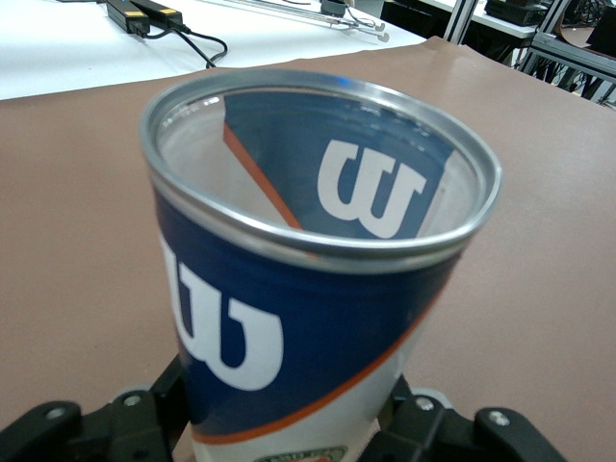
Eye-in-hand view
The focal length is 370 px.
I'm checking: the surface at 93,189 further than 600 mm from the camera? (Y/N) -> N
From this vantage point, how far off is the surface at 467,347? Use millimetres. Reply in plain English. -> Close to 295 mm.
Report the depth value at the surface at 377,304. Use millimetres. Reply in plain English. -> Close to 86 mm.
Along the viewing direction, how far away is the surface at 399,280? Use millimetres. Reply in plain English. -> That's 84 mm.
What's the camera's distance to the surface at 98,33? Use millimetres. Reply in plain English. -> I'd say 665 mm.
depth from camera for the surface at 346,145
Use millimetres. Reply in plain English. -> Depth: 147 mm.
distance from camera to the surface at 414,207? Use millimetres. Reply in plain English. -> The depth is 135 mm.
